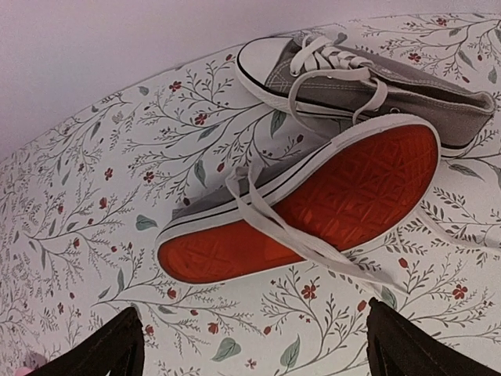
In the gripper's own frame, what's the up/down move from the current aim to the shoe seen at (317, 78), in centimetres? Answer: 8.1 centimeters up
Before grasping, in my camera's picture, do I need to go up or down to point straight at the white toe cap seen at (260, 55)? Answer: up
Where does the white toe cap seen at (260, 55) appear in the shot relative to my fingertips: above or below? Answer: above
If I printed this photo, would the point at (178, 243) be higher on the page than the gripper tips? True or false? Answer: true
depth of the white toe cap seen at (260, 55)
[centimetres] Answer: 24.4 centimeters
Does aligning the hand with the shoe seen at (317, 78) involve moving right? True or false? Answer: true
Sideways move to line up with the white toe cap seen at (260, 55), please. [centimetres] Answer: 0.8 centimeters to the right
